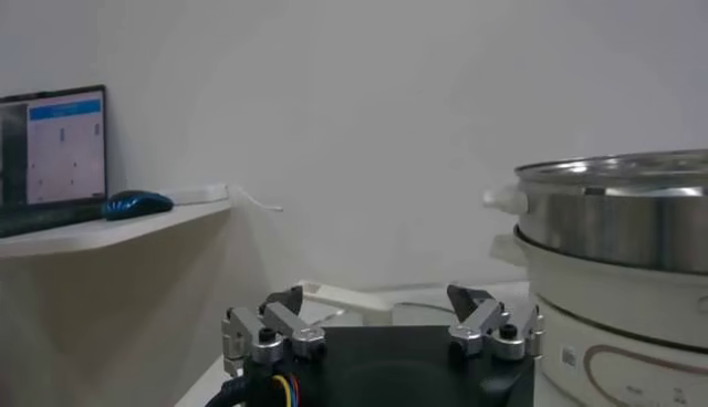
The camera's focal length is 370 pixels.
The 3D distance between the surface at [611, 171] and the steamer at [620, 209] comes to 3.4 centimetres.
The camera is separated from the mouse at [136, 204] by 48.7 centimetres.
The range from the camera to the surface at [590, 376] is 30.9 centimetres.
